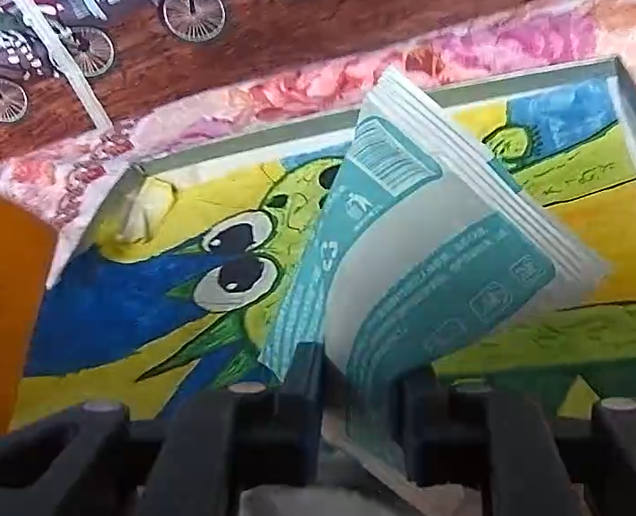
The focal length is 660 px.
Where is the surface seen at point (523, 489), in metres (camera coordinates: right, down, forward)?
(0.023, 0.027, 0.071)

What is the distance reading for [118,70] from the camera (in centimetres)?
100.7

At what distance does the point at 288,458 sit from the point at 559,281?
0.189 feet

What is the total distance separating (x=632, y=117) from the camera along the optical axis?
389 millimetres

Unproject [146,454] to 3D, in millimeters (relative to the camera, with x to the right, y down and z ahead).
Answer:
(-25, 28, 90)

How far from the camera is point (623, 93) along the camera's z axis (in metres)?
0.411

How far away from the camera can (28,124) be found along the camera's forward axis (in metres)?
1.041

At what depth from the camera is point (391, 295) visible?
0.407ft

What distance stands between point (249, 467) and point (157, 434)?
0.014 metres

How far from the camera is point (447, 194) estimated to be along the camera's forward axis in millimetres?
118

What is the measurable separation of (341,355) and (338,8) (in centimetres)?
96.5

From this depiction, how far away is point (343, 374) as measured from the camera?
130mm

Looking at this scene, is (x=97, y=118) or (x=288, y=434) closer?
(x=288, y=434)

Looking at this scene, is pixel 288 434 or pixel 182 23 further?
pixel 182 23

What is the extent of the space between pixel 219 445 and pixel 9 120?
110.6 centimetres

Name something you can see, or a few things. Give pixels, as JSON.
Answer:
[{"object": "teal-and-white soft packet", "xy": [429, 233]}]

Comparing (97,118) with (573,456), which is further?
(97,118)

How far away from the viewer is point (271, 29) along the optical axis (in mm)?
1006
